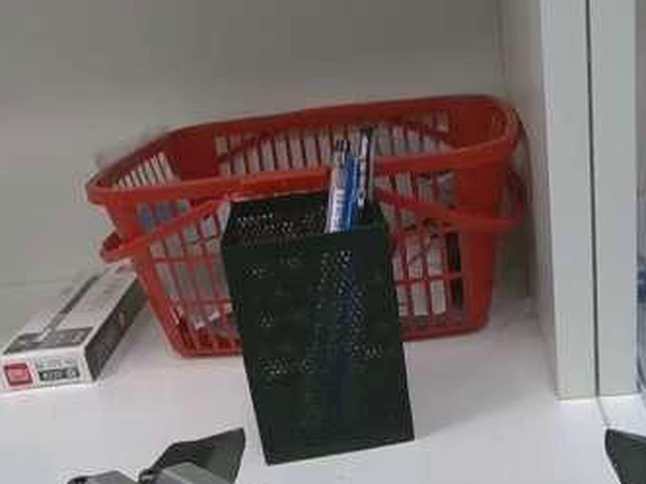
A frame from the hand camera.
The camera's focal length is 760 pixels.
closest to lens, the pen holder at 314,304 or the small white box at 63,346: the pen holder
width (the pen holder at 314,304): 7 centimetres
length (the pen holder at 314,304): 13 centimetres
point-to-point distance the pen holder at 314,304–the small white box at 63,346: 21 centimetres
